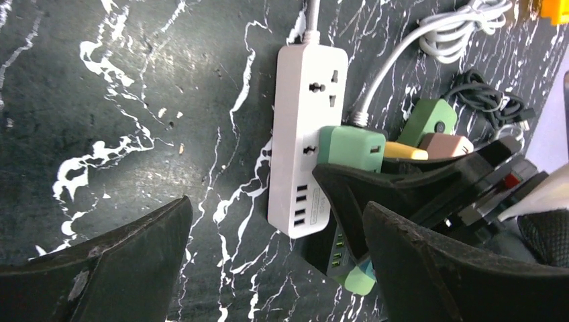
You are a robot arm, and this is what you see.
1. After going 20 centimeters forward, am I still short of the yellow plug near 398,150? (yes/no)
no
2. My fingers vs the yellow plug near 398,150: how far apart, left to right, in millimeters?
108 millimeters right
